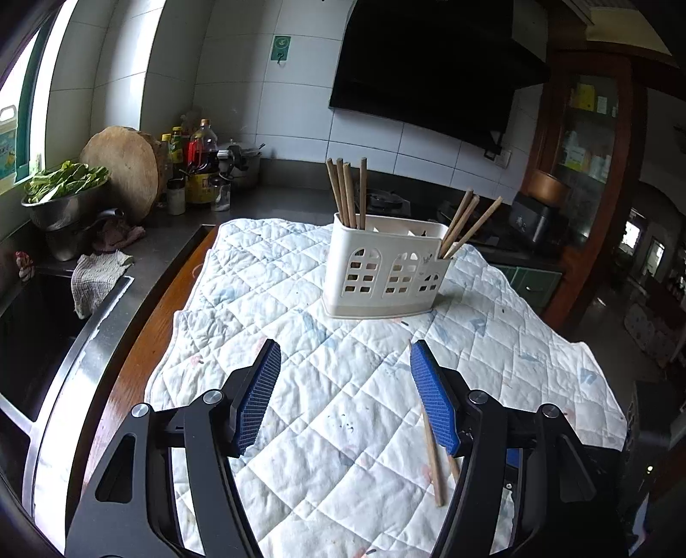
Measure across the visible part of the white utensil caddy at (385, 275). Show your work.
Physical size ≈ 15.5 cm
Edges: (382, 317), (391, 217)
Size in the image = √((391 - 382)² + (317 - 217)²) = 100 px
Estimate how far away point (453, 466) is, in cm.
20.5
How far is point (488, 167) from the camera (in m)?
1.209
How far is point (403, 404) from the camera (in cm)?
27.6
